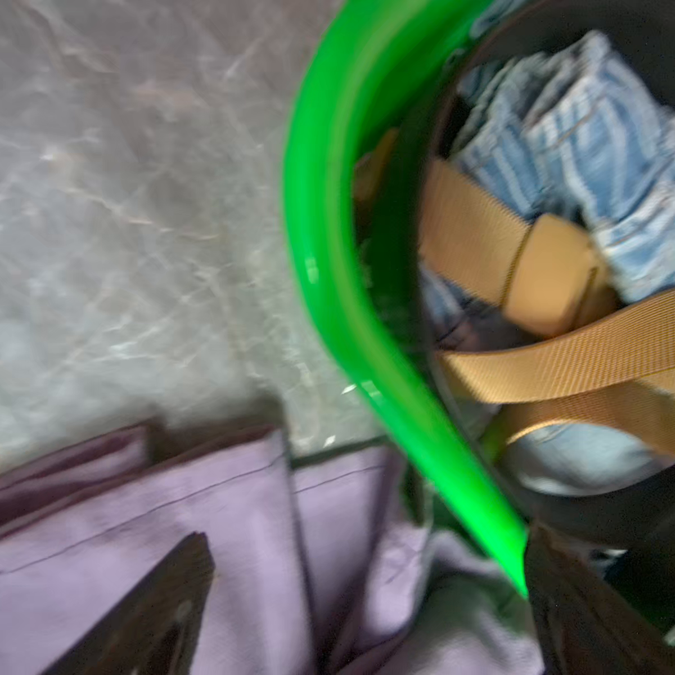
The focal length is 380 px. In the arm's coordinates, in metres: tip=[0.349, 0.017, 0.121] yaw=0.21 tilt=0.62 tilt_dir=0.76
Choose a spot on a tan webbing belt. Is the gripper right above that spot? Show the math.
Tan webbing belt: at (651, 373)
Going straight down, the gripper lands at: (254, 412)
Gap right in the picture ≈ 0.164 m
Gap up in the picture ≈ 0.018 m
Picture right, in the arm's axes = (cos(yaw), sin(yaw)) = (cos(0.21), sin(0.21)) = (0.978, 0.208)
Picture up, in the arm's axes = (-sin(yaw), cos(yaw)) = (-0.208, 0.978)
Move = gap right * picture right + gap up * picture up = 0.164 * (0.978, 0.208) + 0.018 * (-0.208, 0.978) = (0.157, 0.052) m
Target = tip + move = (0.349, 0.017) + (0.157, 0.052) = (0.506, 0.069) m
Distance to move = sqrt(0.157^2 + 0.052^2) = 0.165 m
Lined up (within 0.02 m)? 0.165 >= 0.02, so no
